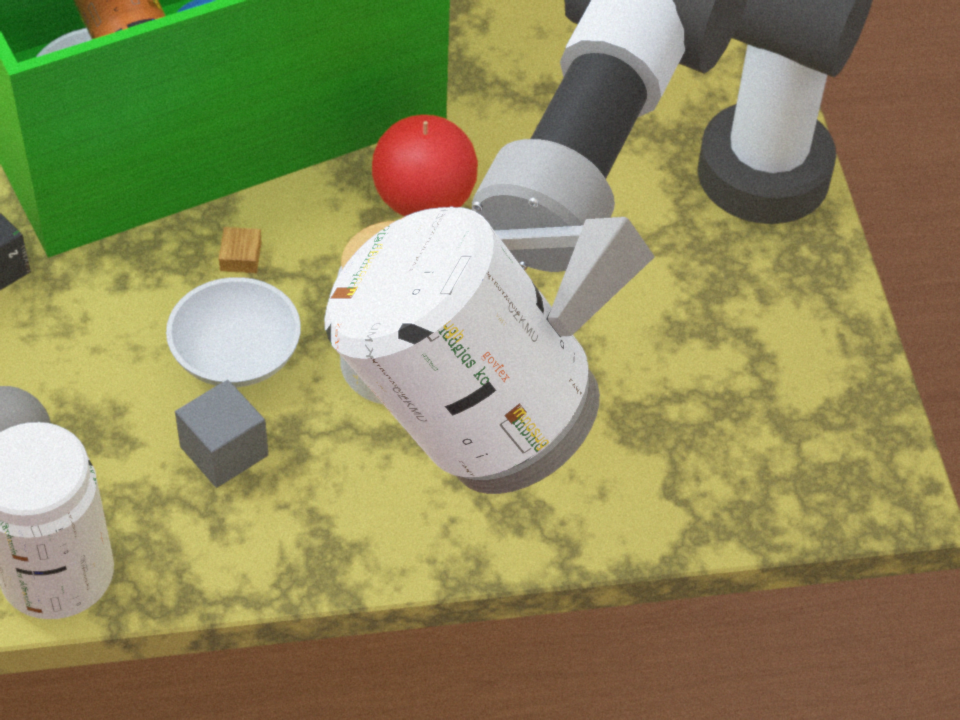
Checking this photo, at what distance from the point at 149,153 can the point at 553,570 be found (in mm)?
387

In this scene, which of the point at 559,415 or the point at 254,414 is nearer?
the point at 559,415

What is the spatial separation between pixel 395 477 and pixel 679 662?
0.742m

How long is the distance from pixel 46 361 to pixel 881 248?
120.2 cm

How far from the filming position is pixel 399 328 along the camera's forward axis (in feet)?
2.847

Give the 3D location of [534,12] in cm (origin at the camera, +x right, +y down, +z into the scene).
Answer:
(4.1, -26.1, 152.3)

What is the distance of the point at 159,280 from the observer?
135.2 centimetres

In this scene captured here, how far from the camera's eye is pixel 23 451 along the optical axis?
112.6 cm

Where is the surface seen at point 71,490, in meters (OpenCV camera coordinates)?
(-0.224, 0.072, 1.111)

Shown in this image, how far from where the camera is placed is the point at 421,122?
135.9 centimetres

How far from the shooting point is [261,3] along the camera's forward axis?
128.2 cm

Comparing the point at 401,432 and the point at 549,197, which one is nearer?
the point at 549,197

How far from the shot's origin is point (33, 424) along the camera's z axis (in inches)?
44.77

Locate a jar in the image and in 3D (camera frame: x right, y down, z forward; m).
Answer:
[463, 350], at (-0.007, -0.004, 0.873)

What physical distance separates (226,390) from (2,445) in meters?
0.166

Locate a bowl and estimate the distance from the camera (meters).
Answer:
[233, 331], 1.323 meters

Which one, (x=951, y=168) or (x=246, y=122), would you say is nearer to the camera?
(x=246, y=122)

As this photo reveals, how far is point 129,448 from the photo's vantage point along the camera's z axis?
1.268 meters

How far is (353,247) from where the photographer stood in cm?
123.6
